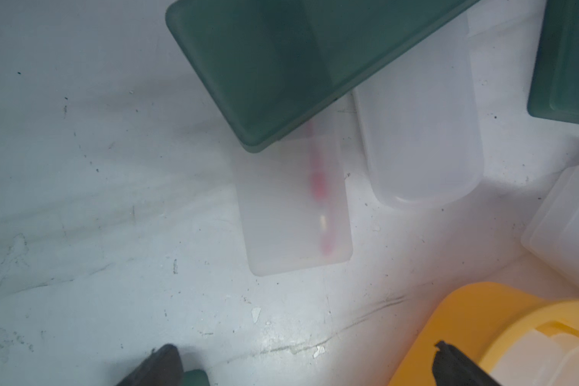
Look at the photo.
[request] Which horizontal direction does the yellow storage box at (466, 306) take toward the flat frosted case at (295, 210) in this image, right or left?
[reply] left
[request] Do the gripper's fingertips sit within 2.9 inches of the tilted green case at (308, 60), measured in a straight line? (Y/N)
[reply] N.
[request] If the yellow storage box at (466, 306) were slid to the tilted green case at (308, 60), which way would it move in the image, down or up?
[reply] up
